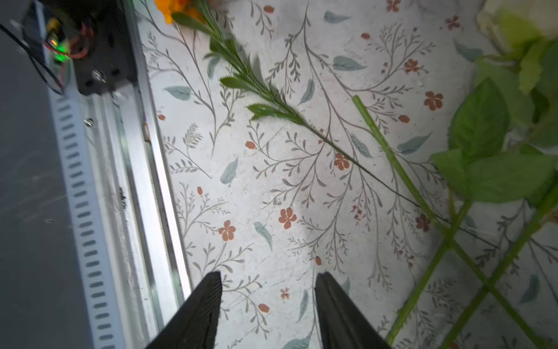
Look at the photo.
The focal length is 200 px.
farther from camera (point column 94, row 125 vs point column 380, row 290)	point column 94, row 125
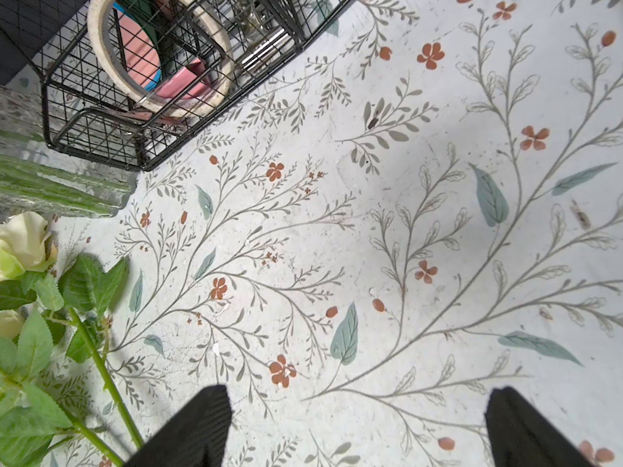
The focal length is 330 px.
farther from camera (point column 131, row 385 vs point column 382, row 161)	point column 131, row 385
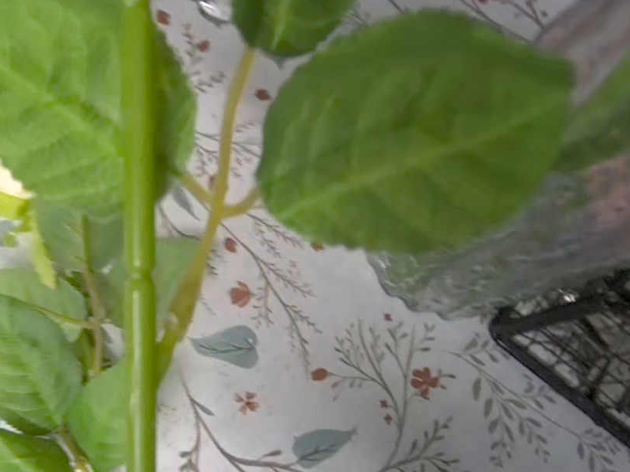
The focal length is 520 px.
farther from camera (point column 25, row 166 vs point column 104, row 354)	point column 104, row 354
